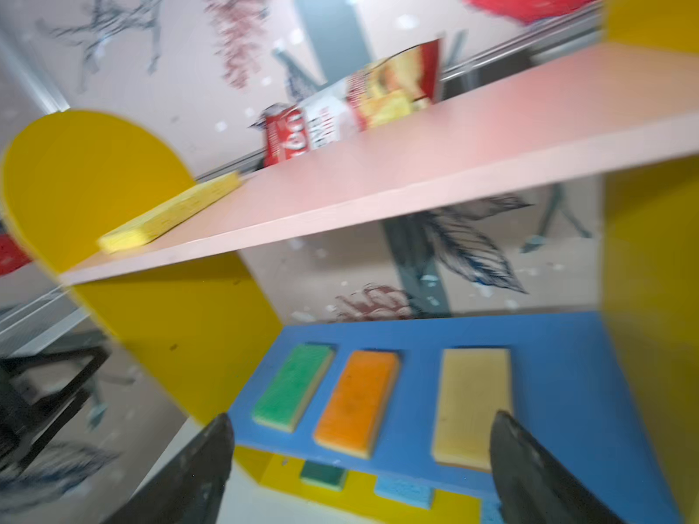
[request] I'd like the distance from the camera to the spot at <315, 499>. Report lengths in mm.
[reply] approx. 431 mm
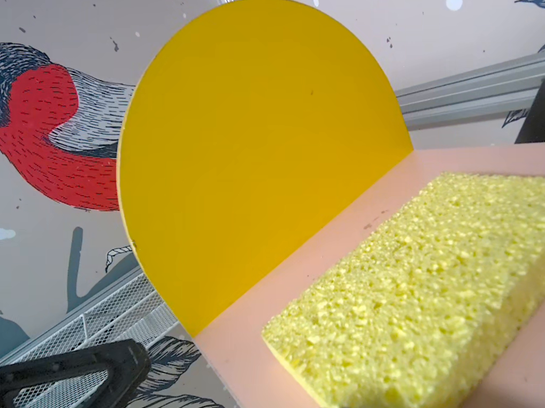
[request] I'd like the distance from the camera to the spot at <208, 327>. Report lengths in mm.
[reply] approx. 200 mm
